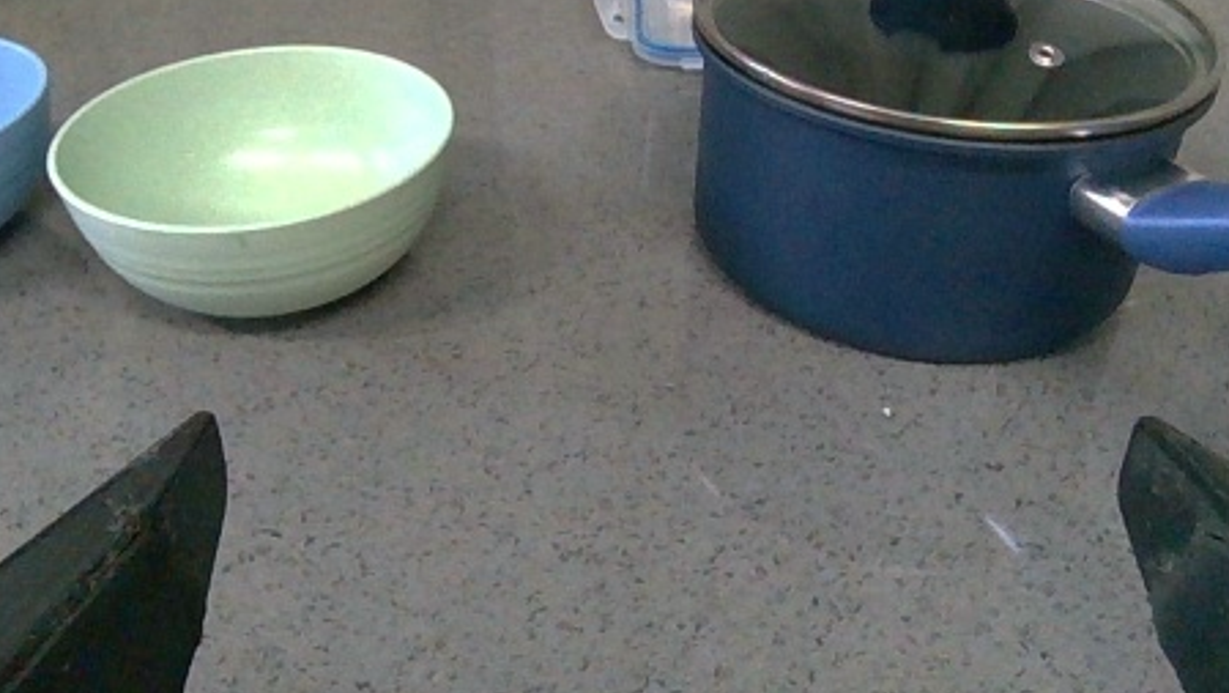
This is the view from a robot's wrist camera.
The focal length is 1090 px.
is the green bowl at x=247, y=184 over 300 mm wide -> no
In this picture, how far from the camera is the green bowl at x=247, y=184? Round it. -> 17 in
